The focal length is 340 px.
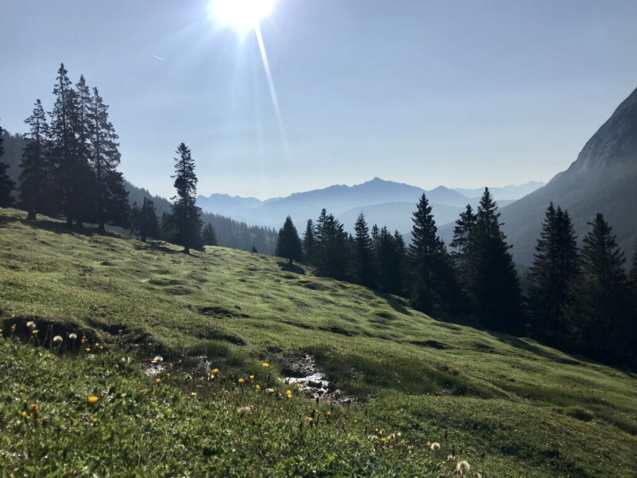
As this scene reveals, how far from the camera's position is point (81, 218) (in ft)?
166

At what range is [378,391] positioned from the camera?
16344mm

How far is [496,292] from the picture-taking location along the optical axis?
56.0 m

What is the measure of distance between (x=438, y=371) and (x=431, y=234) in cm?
4381

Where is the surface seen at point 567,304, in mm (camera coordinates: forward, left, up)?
(47156, -34674, -9157)

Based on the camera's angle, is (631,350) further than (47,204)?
No

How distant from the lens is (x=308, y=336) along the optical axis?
24.4 m

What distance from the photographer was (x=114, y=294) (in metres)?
23.1

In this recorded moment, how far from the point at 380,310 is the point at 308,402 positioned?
34.6 meters

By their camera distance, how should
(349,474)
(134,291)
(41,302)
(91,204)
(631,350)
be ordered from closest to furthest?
1. (349,474)
2. (41,302)
3. (134,291)
4. (631,350)
5. (91,204)

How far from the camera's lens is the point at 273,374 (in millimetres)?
15500

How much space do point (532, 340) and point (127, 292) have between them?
5195cm

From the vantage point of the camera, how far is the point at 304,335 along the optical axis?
24375 mm

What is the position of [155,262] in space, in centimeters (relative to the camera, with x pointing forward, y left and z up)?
(4225, 2033, -292)

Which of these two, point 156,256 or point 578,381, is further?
point 156,256

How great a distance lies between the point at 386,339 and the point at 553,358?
21.7m

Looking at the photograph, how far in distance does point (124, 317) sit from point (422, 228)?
178ft

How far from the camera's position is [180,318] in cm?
2092

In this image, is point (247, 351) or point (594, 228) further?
point (594, 228)

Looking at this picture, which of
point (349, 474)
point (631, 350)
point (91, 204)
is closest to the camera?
point (349, 474)

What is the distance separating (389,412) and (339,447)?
714 centimetres

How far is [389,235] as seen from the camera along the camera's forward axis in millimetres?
78812

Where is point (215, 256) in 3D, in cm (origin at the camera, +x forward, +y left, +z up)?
(6938, 2113, -351)
